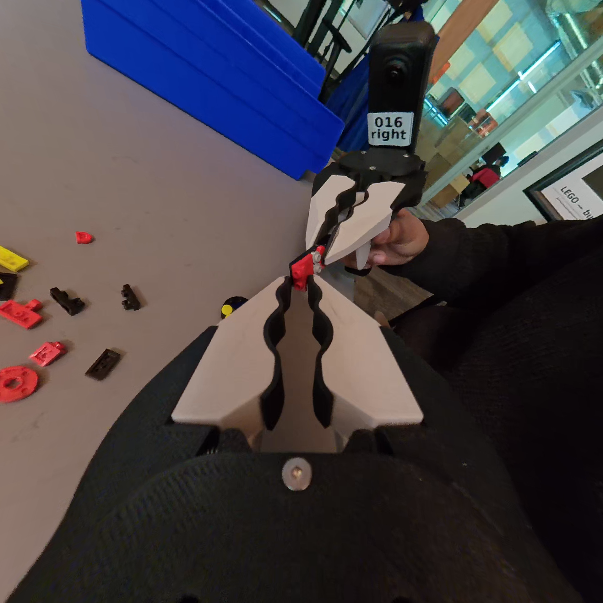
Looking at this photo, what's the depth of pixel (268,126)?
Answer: around 32.3 cm
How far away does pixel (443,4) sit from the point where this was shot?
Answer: around 376.4 cm
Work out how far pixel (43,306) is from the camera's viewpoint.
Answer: around 14.0 cm
